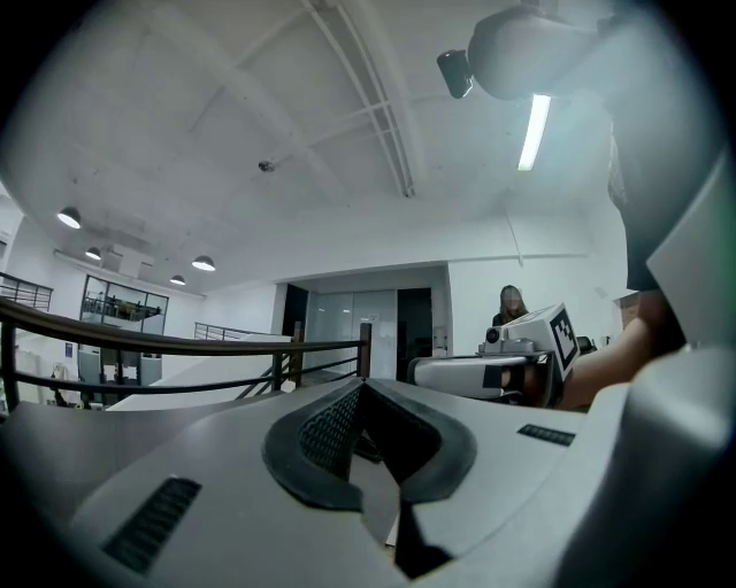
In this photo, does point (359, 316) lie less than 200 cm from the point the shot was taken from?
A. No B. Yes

A

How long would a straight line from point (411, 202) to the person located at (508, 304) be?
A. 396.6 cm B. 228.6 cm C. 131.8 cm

B

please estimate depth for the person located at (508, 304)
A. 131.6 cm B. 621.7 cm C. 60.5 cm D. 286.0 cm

A

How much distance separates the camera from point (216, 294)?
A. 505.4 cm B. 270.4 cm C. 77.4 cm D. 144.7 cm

A

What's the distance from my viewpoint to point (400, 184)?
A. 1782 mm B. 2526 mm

B

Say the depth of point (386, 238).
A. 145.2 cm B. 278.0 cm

B

